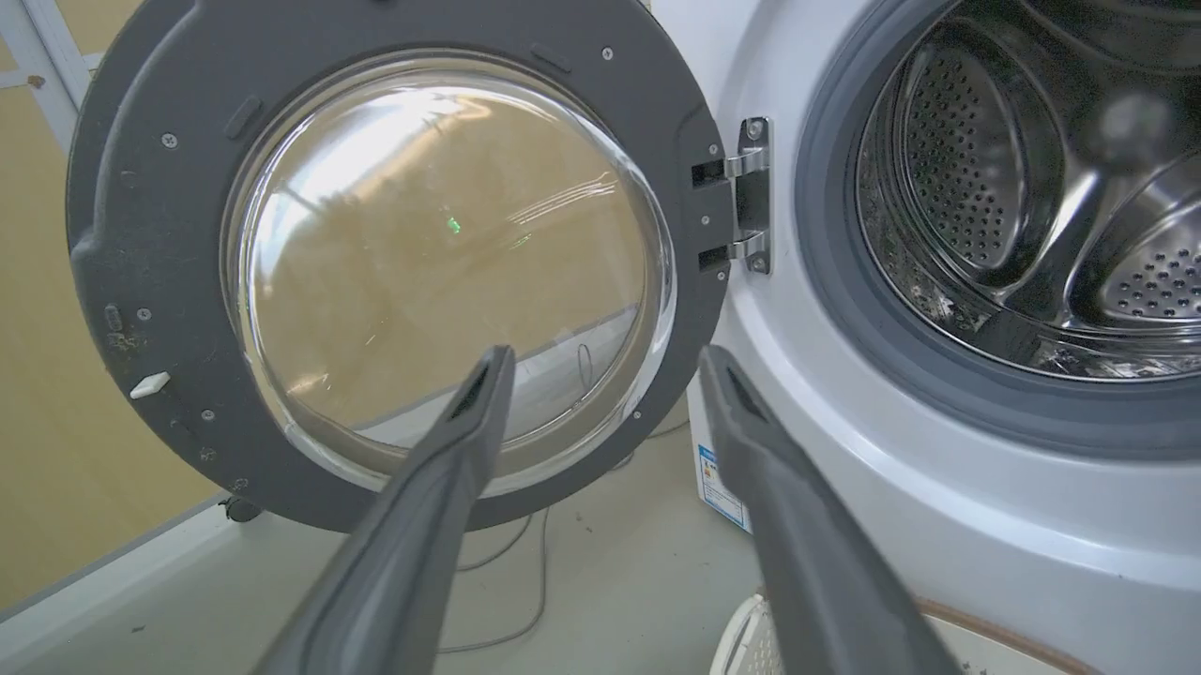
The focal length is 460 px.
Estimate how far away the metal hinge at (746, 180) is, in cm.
41.4
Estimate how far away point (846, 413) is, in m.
0.429
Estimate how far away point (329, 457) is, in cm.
31.6
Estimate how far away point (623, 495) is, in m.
0.755
